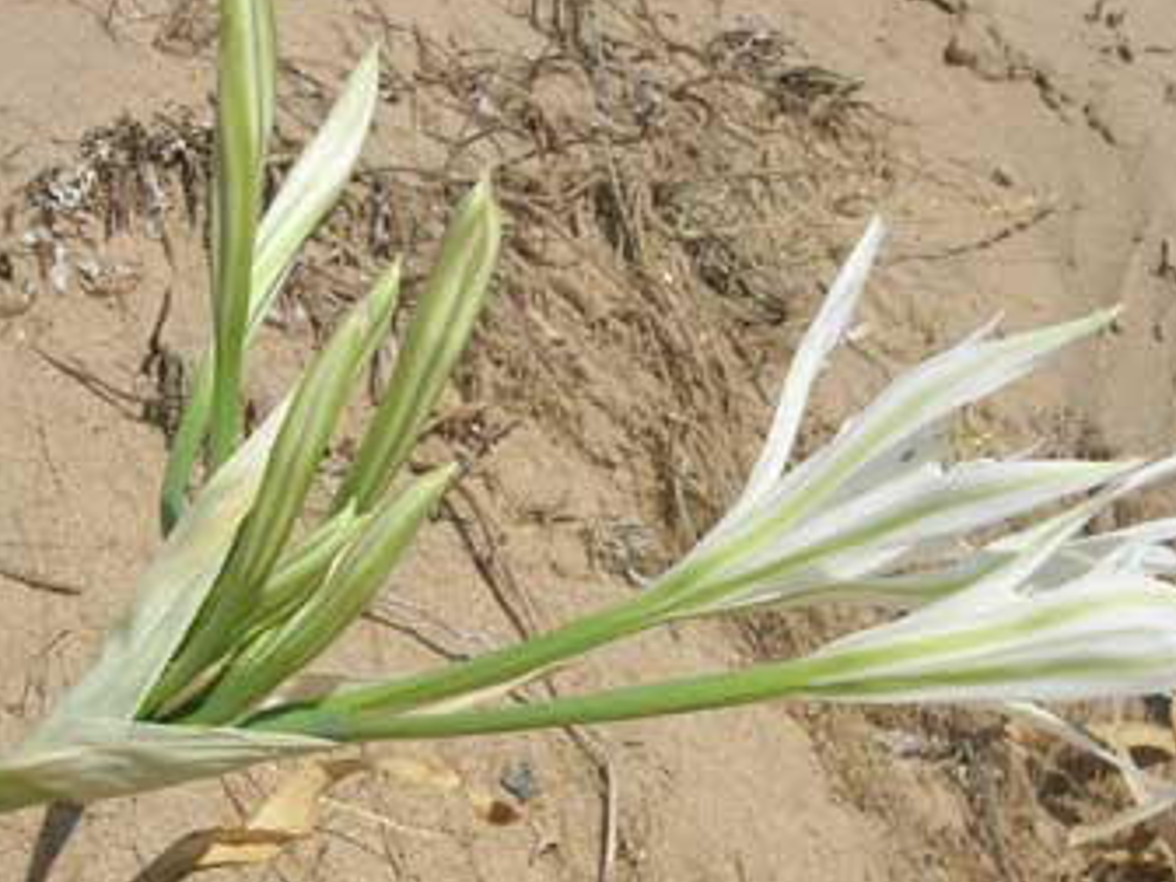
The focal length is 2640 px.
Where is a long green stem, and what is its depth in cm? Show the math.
Pixel: (547, 708)
Opposite edges: (253, 729), (806, 680)
Size in the image = sqrt((806 - 253)**2 + (729 - 680)**2) = 555 px
Actual size ~ 7.5 cm
Distance = focal length * actual size / size in the image = 2640 * 7.5 / 555 = 35.7 cm
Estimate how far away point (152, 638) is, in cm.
36.5
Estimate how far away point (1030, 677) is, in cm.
35.7
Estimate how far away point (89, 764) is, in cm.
35.8
